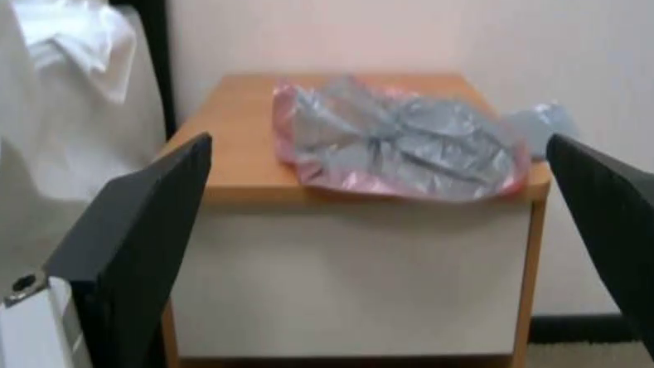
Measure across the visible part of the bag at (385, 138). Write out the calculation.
Physical size ~ 24.8 cm
Opposite edges: (272, 124), (530, 156)
Apparent size = sqrt((530 - 272)**2 + (156 - 124)**2) = 260 px
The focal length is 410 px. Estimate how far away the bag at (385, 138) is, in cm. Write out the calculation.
Distance = focal length * physical size / apparent size = 410 * 24.8 / 260 = 39.1 cm
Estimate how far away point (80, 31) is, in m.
0.422
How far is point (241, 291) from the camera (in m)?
0.411
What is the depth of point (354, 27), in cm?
67.9
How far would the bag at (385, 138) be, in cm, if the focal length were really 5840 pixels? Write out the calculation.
Distance = focal length * physical size / apparent size = 5840 * 24.8 / 260 = 557.0 cm
